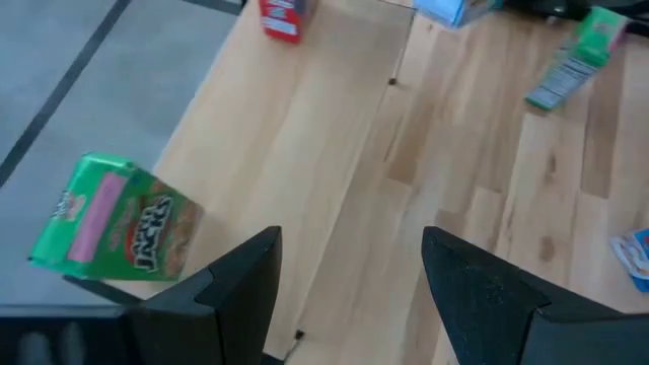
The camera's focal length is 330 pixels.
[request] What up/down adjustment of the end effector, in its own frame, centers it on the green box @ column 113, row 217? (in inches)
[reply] down 1.3 in
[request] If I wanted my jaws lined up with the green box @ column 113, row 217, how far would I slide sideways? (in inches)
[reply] left 5.7 in
